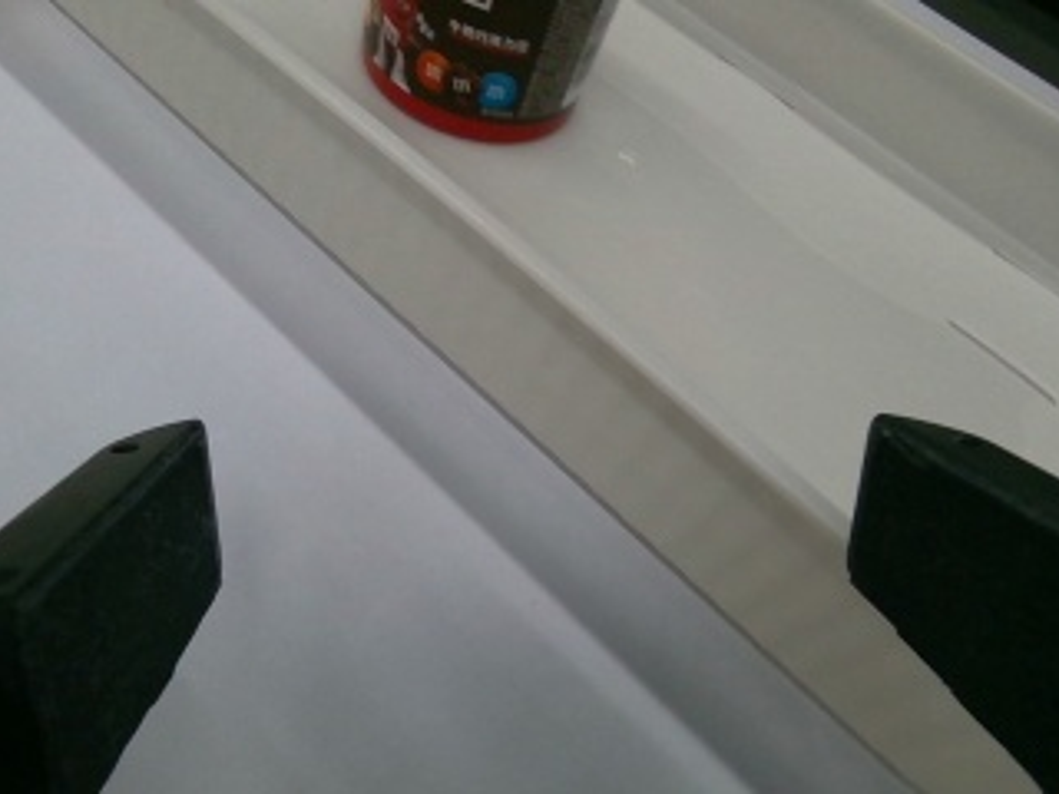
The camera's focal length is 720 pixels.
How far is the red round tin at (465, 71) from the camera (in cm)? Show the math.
Physical size ≈ 5.9 cm
Opposite edges: (368, 71), (587, 71)
Size in the image = 587 - 368 = 219 px
Depth = focal length · physical size / size in the image = 720 · 5.9 / 219 = 19.4 cm
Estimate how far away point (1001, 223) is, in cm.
24.1
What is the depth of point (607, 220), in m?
0.196
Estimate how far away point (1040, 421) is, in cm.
19.7
